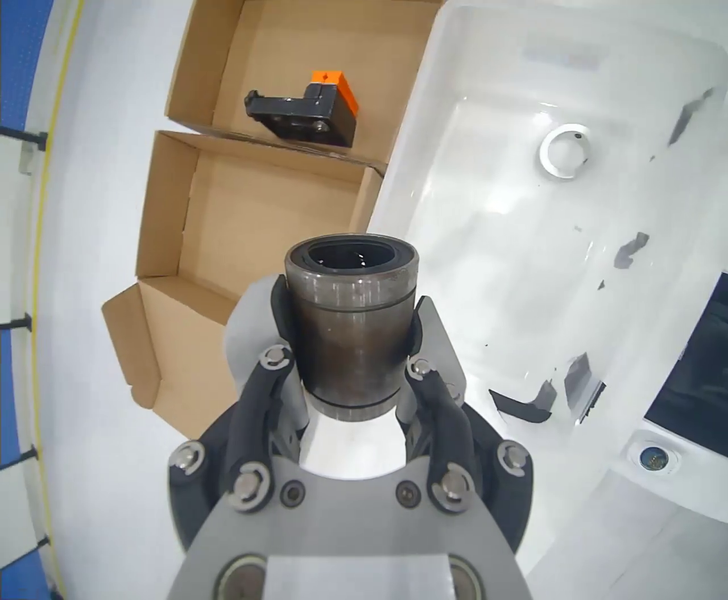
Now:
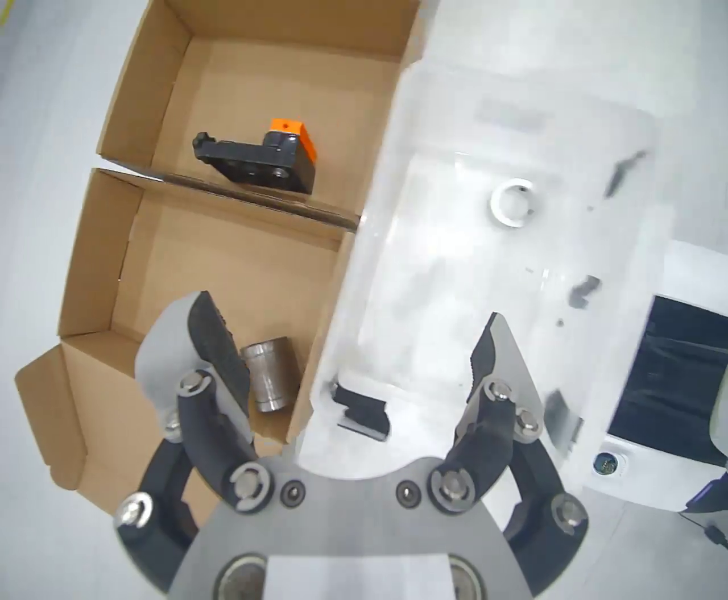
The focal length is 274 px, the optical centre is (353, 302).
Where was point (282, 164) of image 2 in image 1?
[320, 115]
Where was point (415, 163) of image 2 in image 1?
[458, 110]
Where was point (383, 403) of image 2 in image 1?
hidden
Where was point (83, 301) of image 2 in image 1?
[156, 247]
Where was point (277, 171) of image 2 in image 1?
[318, 125]
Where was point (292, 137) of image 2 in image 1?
[331, 88]
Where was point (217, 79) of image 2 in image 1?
[268, 37]
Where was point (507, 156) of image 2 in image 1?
[562, 99]
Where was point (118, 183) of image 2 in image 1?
[178, 143]
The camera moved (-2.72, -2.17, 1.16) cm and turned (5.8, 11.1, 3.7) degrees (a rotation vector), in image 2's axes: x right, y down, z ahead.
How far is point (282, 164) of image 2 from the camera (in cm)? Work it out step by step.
In image 1: (320, 115)
Lens distortion: small
With the camera's turn undone = (320, 115) rotated by (-5.8, -11.1, -3.7) degrees = (257, 150)
Shift in x = 257 − 282 = -25 px
Pixels from centre = 257 − 353 = -96 px
Depth = (focal length × move right − pixels from centre × move ahead) ÷ shift = (274 × (-2.72) − (-96) × 1.16) ÷ (-25) = (-745.28 − (-111.36)) ÷ (-25) = -633.92 ÷ (-25) = 25.4 cm
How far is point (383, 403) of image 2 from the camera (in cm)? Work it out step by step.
In image 1: hidden, so can't triangulate
Depth by eye ≈ 25.4 cm
